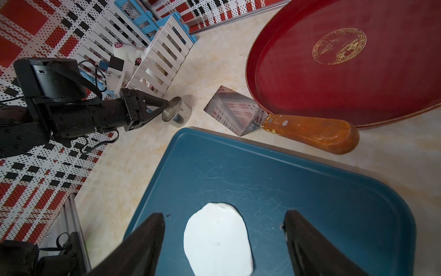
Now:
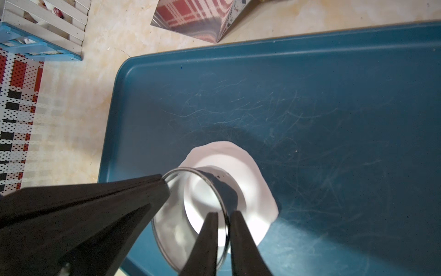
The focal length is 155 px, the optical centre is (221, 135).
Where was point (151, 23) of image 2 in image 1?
[204, 109]
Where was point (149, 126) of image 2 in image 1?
[184, 176]
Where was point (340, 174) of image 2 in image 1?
hidden
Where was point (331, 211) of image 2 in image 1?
out of view
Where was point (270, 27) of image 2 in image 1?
[273, 139]
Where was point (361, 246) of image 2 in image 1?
out of view
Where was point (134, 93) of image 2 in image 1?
[181, 150]
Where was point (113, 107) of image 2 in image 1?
[165, 155]
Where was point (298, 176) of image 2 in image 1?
[271, 247]
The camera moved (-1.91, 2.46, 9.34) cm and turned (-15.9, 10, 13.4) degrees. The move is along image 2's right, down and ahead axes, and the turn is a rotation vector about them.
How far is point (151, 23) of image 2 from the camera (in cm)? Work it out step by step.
Match in image 1: (204, 109)
Lens distortion: small, but non-square pixels can throw off triangulation
Estimated depth ≈ 24.2 cm
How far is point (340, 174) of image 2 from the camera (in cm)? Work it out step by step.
Match in image 1: hidden, so can't triangulate
Estimated depth ≈ 11.9 cm
